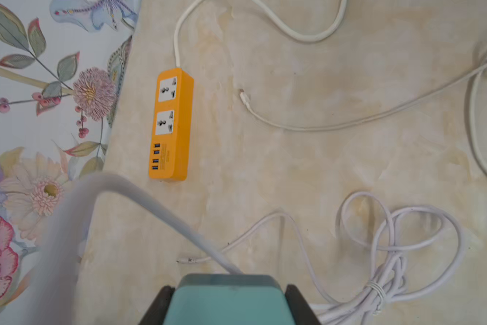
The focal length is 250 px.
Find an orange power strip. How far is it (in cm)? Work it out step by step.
Pixel: (169, 149)
Opposite edges: (167, 180), (175, 68)
Span in pixels = sqrt((175 - 167)^2 + (180 - 68)^2) = 112 px
Actual span ≈ 16.0 cm
Depth = focal length * actual span / span in pixels = 250 * 16.0 / 112 = 35.7 cm
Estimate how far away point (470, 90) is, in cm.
23.1
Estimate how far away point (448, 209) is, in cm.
22.3
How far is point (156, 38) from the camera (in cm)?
45.5
